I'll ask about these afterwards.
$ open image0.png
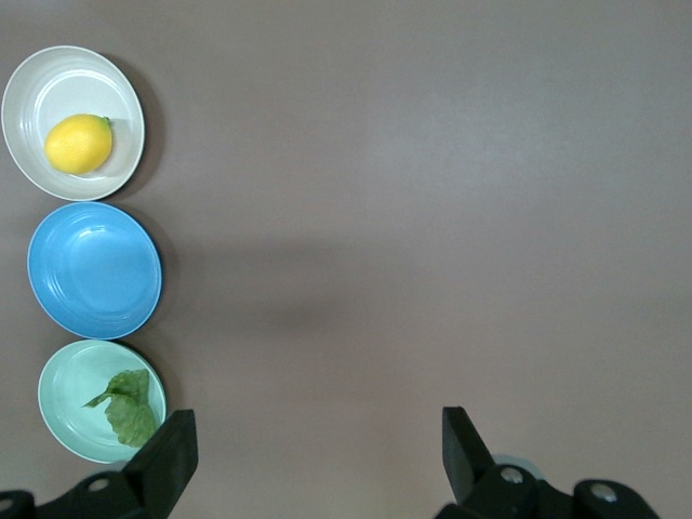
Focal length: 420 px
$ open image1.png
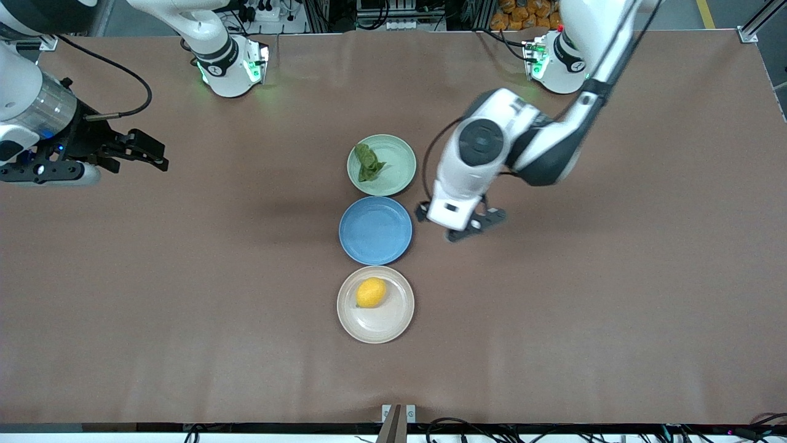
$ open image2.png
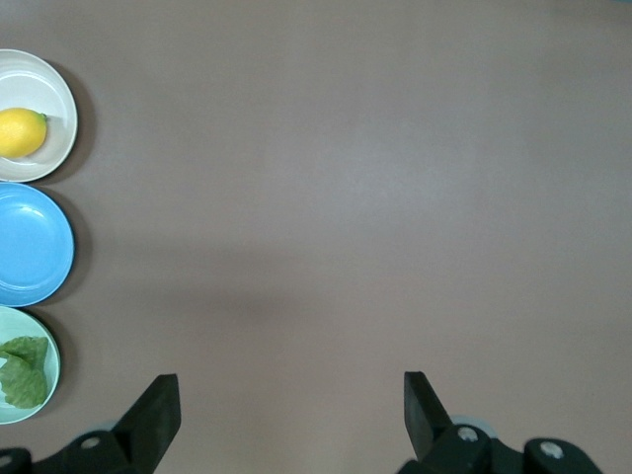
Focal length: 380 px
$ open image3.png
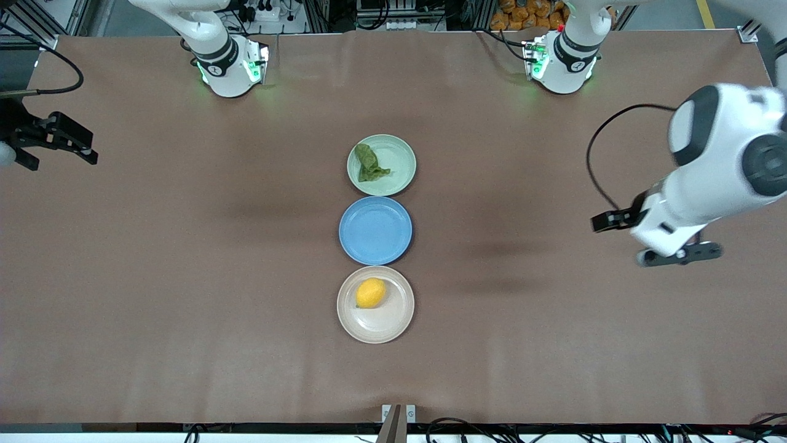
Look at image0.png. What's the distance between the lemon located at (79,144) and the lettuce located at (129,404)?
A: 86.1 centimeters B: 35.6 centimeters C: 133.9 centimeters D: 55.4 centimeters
B

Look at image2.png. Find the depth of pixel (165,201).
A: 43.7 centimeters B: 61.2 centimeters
B

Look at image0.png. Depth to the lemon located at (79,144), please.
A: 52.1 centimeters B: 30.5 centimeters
A

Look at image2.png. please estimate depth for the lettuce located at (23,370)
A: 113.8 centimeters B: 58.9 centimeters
B

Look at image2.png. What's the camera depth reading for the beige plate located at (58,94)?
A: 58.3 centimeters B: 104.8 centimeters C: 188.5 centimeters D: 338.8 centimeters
A

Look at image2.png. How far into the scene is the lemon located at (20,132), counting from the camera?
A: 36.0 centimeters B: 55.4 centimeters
B

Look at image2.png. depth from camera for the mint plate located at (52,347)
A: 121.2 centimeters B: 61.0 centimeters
B

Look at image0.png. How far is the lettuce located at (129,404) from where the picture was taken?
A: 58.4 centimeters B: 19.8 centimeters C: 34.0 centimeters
A

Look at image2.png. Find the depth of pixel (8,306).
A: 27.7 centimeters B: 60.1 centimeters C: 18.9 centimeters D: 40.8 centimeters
B

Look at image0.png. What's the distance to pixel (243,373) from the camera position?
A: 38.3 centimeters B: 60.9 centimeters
B

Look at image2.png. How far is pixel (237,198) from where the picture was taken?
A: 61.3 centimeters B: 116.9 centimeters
A

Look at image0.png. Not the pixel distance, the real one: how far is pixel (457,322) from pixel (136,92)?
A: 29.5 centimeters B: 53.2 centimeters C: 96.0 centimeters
B

